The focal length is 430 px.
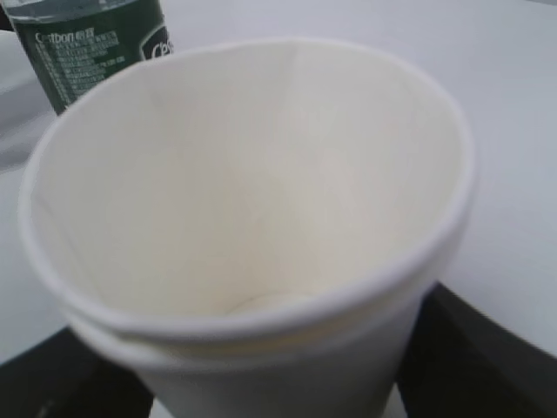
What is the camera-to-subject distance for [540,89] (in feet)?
0.770

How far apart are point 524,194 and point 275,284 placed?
10.8 centimetres

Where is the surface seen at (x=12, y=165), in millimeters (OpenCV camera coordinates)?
(-154, -16, 248)

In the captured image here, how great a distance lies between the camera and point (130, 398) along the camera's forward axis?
78 mm

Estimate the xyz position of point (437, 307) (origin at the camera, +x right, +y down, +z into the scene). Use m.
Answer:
(0.029, 0.022, 0.081)

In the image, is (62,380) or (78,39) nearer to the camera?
(62,380)

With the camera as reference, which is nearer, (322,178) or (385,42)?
(322,178)

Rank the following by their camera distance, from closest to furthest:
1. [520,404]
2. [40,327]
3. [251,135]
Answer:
[520,404] < [251,135] < [40,327]

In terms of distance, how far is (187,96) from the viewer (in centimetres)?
10.7

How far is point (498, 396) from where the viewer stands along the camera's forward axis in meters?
0.064

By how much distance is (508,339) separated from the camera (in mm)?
72

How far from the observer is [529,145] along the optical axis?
198mm

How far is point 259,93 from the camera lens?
11.0cm

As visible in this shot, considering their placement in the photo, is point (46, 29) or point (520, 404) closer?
point (520, 404)

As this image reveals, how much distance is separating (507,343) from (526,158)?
14.5 cm

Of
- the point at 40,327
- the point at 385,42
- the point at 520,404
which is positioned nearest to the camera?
the point at 520,404

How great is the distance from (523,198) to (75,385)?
169 mm

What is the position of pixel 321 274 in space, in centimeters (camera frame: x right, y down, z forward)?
(1.3, 2.6, 13.8)

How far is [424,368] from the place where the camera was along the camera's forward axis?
8.6 cm

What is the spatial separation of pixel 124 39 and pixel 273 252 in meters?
0.104

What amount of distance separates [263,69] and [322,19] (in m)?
0.300

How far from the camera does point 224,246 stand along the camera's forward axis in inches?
5.18

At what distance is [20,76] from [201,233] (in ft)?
1.098
